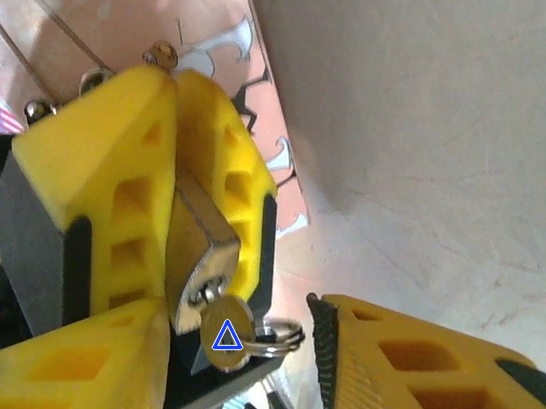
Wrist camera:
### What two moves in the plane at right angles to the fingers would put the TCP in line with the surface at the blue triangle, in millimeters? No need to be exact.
3 mm left; 8 mm down

